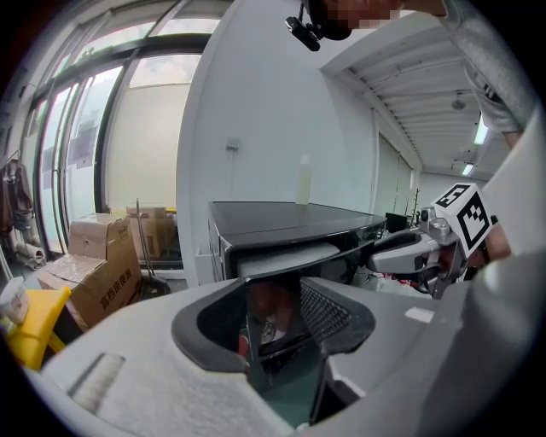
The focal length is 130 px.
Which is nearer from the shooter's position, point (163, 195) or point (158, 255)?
point (163, 195)

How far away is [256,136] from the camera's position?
2.828 feet

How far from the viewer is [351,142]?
1264 mm

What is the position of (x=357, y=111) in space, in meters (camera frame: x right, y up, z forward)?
(1.114, 1.408, 1.220)

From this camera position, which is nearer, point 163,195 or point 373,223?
point 373,223

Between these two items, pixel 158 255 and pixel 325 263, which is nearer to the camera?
pixel 325 263

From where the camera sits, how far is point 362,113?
127.1 centimetres

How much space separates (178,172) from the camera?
0.696 m

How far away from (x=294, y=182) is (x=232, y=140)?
58.9cm

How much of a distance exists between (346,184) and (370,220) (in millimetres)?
1328

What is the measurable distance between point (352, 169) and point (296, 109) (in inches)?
36.97

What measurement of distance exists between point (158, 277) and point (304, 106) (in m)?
2.032

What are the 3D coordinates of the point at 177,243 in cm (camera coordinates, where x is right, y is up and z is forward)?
(-109.7, -29.6, 127.1)

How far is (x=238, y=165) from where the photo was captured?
86.2cm

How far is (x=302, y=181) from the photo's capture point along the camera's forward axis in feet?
2.054

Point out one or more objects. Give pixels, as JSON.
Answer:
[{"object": "glossy panel", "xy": [268, 329]}]

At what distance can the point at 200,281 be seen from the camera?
2.488ft

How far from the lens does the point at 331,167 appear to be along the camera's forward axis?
1200mm
